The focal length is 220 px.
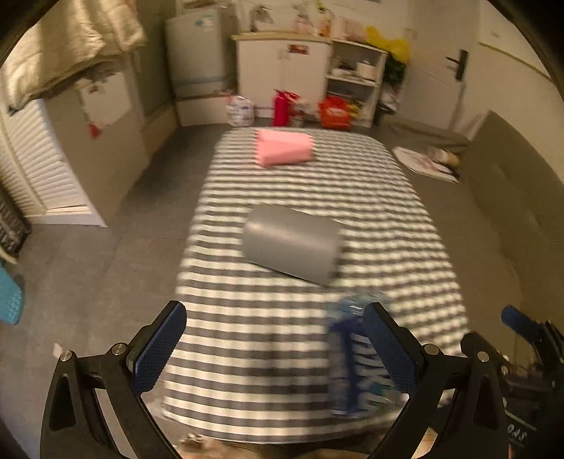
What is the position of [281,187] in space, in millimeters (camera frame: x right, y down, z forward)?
(13, -88, 345)

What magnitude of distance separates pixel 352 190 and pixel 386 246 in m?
0.118

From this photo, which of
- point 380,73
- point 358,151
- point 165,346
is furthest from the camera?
point 380,73

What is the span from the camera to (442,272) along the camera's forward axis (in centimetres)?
24.9

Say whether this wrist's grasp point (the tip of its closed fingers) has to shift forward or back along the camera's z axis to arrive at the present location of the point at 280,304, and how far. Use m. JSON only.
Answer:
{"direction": "forward", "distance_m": 0.101}

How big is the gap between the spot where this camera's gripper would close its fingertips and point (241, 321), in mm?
107

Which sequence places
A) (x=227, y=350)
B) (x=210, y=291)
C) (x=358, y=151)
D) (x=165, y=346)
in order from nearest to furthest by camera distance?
(x=165, y=346) < (x=227, y=350) < (x=210, y=291) < (x=358, y=151)

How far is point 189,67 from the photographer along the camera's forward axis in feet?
3.915

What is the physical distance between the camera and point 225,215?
12.12 inches

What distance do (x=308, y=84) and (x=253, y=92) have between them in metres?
0.457

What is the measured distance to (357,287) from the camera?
24.3 centimetres

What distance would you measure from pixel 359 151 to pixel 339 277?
320 millimetres

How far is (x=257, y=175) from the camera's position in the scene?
363 mm

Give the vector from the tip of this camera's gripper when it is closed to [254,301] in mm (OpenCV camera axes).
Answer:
(-21, 31, 102)

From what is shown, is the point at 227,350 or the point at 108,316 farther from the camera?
the point at 108,316

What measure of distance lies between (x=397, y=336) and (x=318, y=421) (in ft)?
0.520

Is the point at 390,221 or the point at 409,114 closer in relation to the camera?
the point at 390,221

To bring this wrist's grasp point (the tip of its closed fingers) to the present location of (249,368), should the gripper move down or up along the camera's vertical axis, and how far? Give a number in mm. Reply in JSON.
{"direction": "down", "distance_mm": 91}

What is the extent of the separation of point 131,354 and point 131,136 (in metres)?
1.445

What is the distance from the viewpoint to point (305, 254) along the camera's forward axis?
20.5 centimetres

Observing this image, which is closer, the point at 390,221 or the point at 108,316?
the point at 390,221

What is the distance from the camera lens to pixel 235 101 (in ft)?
4.742

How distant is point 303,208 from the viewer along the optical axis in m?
0.318

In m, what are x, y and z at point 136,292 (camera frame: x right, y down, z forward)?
(-0.559, 0.206, 0.742)

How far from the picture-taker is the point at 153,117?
1.245 meters

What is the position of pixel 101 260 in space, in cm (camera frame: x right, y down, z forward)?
(-84.5, 9.0, 81.6)

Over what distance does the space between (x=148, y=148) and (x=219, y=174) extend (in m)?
1.333
